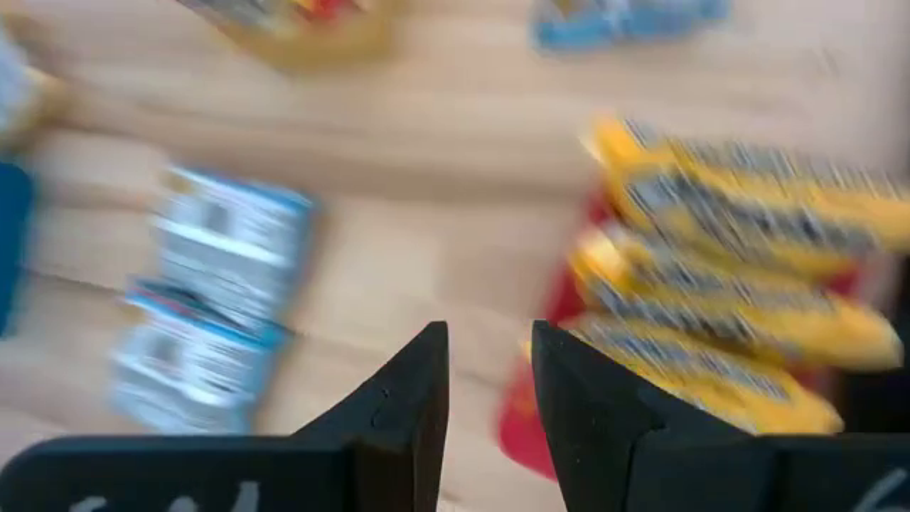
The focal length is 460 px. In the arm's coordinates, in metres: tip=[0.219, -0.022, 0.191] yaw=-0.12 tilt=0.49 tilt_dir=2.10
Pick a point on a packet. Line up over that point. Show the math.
Packet: at (772, 319)
Going straight down, the gripper lands at: (562, 295)
Error right in the picture ≈ 0.094 m
Error up in the picture ≈ -0.005 m
Picture right, in the arm's axes = (cos(yaw), sin(yaw)) = (cos(-0.12), sin(-0.12)) = (0.993, -0.120)
Picture up, in the arm's axes = (-sin(yaw), cos(yaw)) = (0.120, 0.993)
Move = error right × picture right + error up × picture up = 0.094 × (0.993, -0.120) + (-0.005) × (0.120, 0.993) = (0.093, -0.016) m
Goal = tip + move = (0.219, -0.022) + (0.093, -0.016) = (0.312, -0.038) m
Distance to move = √(0.093² + (-0.016)²) = 0.094 m
Lined up before the move (within 0.02 m)? 0.094 ≥ 0.02, so no
